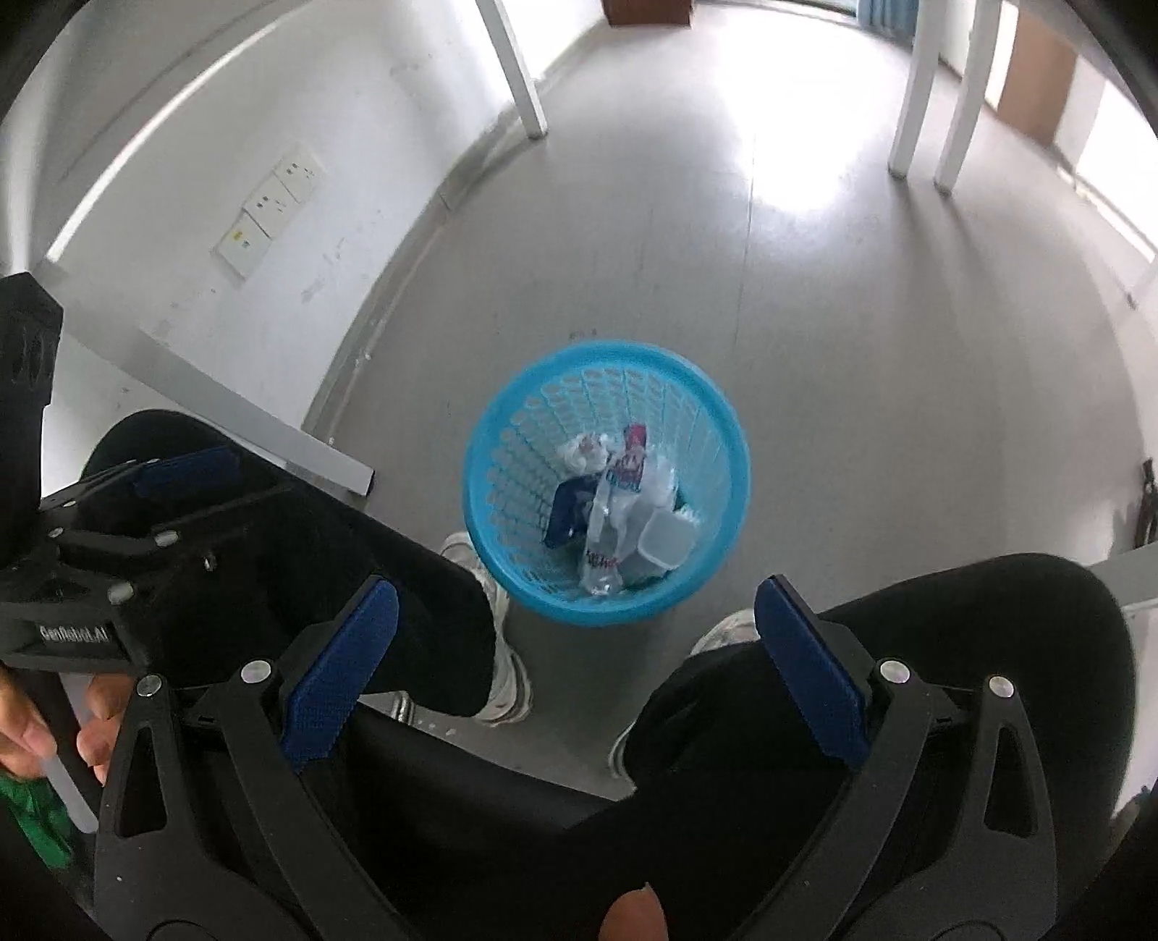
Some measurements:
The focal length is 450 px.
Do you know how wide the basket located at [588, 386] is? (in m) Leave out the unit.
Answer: 0.267
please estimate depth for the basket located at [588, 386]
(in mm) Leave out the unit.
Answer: 488
